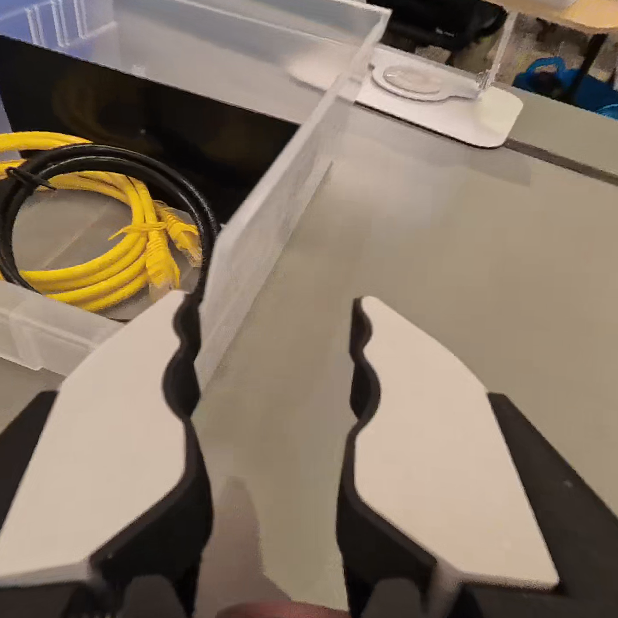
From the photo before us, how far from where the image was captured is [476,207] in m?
0.378

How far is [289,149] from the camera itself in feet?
0.594

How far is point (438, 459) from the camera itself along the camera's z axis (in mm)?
78

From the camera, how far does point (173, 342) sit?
0.102 metres

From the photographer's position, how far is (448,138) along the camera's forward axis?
1.506 ft

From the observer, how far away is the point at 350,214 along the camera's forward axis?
33.7cm

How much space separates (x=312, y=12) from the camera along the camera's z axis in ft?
1.113

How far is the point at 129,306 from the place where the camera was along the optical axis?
0.236 m

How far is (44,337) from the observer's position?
159mm
